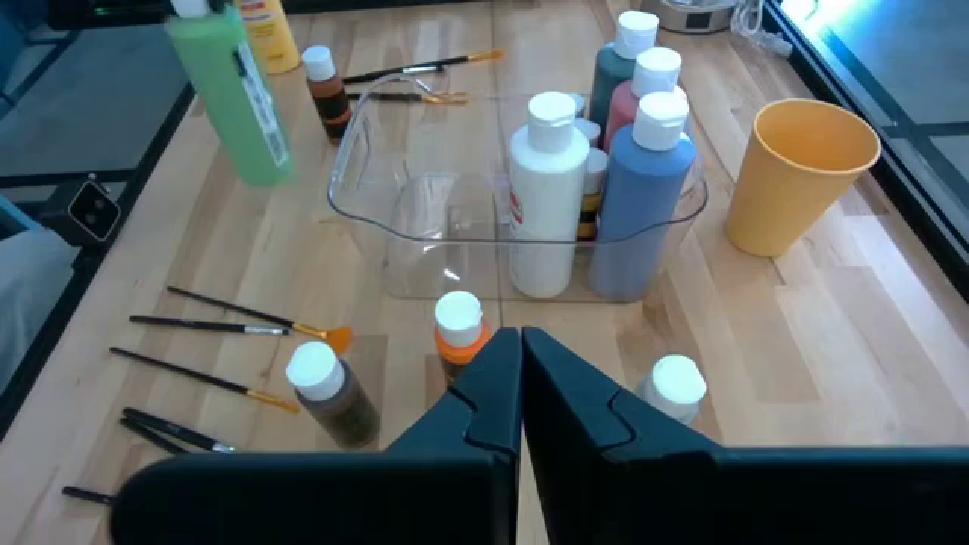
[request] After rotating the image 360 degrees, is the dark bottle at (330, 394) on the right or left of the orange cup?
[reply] Left
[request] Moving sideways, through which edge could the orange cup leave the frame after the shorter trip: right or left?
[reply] Right
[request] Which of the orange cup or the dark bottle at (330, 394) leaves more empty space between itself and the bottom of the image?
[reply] The orange cup
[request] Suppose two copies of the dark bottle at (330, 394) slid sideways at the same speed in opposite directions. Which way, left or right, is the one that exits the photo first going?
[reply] Left
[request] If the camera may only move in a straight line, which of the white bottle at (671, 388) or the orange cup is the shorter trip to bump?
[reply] The white bottle
